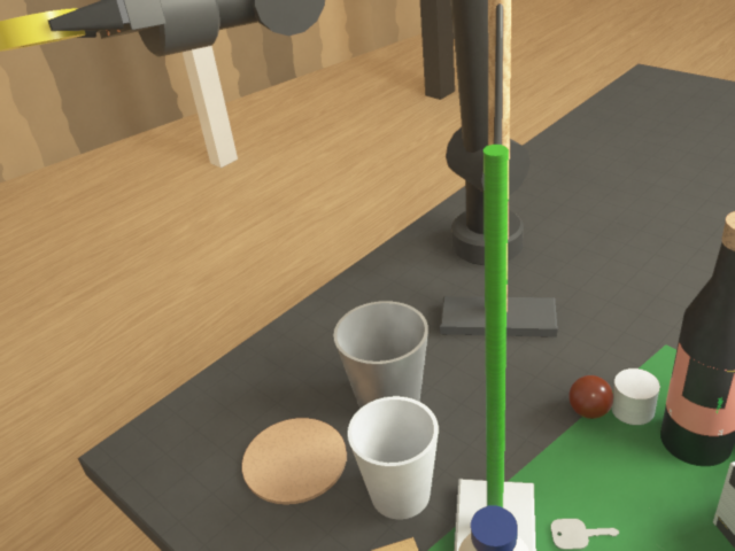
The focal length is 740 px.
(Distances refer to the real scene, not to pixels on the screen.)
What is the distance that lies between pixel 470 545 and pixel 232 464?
0.930ft

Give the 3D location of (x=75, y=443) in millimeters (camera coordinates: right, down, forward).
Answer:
(-663, 382, 1670)

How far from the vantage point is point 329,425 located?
2.331 ft

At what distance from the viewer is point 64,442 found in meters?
1.677

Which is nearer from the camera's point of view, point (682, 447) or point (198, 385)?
point (682, 447)

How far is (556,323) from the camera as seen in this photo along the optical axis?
780mm

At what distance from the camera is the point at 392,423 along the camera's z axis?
0.633 meters

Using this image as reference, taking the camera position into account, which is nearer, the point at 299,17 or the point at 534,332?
the point at 299,17

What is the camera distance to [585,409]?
0.669 metres

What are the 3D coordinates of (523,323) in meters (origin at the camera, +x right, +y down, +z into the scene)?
(0.166, 0.051, 0.784)

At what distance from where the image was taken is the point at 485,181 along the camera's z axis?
40.2 cm

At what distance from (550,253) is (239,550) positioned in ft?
1.675

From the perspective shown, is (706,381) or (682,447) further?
(682,447)

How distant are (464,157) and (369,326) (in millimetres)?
244

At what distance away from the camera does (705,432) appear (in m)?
0.610

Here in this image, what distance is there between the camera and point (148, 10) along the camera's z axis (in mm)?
558

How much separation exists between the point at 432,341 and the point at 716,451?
0.968ft
